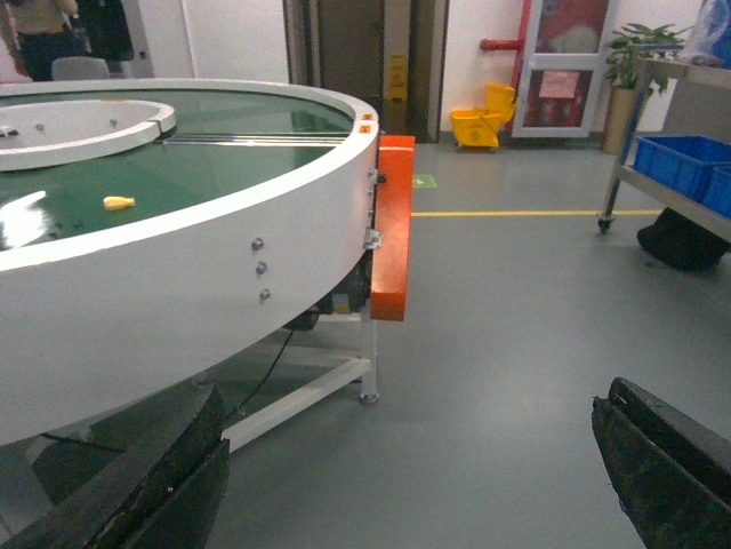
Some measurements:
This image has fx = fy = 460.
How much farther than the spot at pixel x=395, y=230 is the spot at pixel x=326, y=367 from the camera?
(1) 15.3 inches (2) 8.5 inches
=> (1) 15.3 inches
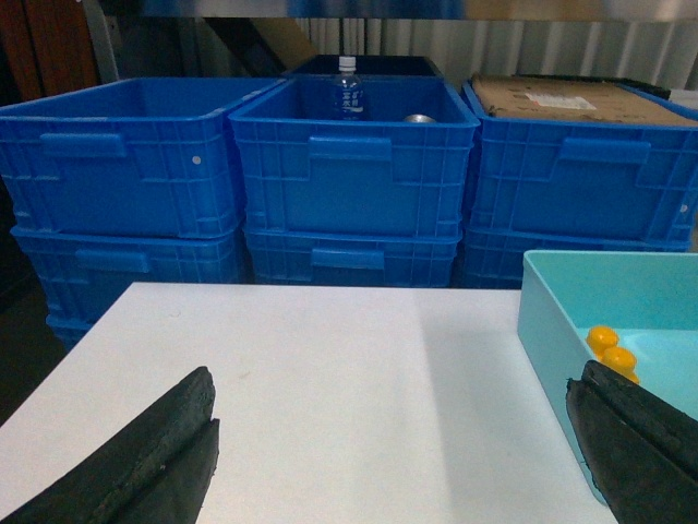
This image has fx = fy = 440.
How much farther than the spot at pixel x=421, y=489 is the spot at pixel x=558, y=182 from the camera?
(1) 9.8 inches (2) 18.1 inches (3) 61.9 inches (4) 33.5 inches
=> (1) 9.8 inches
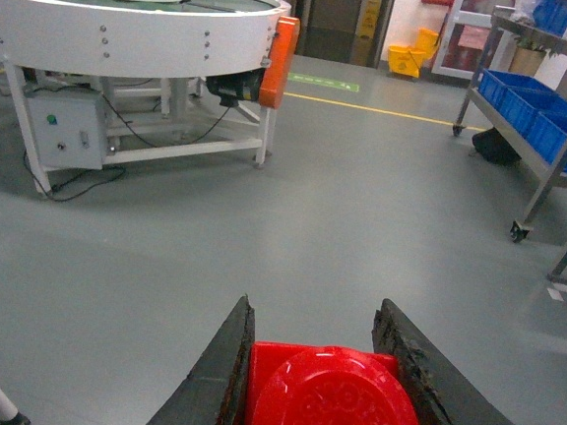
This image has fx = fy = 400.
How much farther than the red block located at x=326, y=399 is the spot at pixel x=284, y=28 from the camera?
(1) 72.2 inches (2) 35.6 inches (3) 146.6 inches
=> (1) 72.2 inches
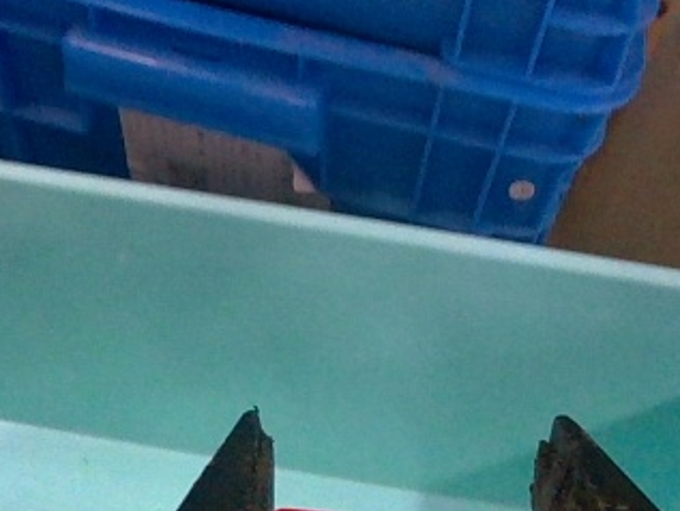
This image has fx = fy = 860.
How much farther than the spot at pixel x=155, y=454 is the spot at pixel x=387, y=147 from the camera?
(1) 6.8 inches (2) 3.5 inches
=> (2) 3.5 inches
